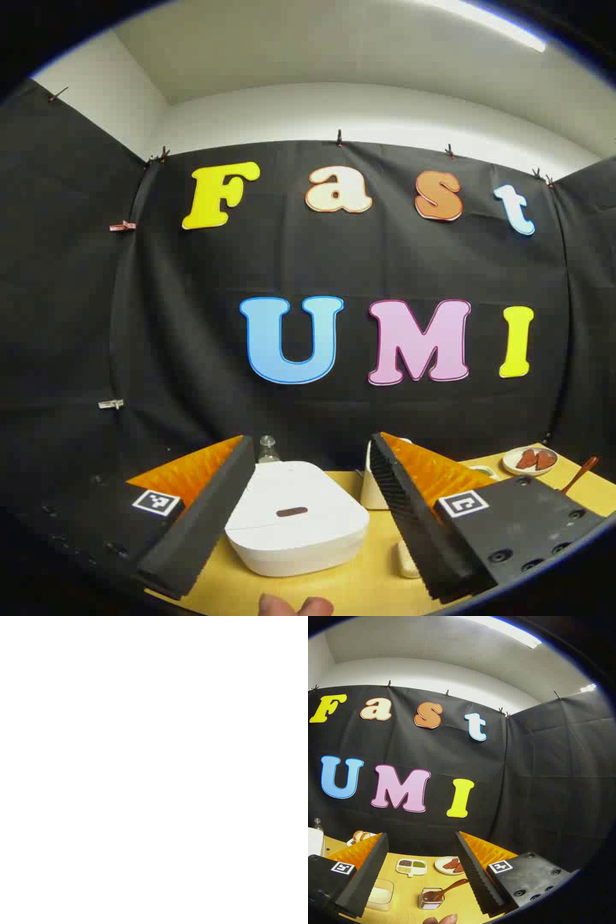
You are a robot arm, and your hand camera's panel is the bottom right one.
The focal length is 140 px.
Input: distance point (498, 715) and point (525, 819)
Answer in mm.
Output: 1037 millimeters
Input: Work out how far point (423, 846) is from the camera's viewpoint. Answer in mm.
Output: 770 millimeters
Input: How far is point (402, 803) from where the picture was taken? Answer in mm.
Output: 768 millimeters
Input: Estimate the camera's range to point (393, 737). Answer in mm.
Output: 793 millimeters
Input: Guess how far point (486, 706) is from the lens. Answer in mm.
Output: 1207 millimeters
Input: how far apart point (393, 737) and point (486, 706)
Answer in mm.
Output: 949 millimeters
Input: Is point (525, 819) more in the foreground than point (498, 715)?
Output: yes
Input: Could you estimate how far point (404, 859) is from the camera? Answer in mm.
Output: 555 millimeters
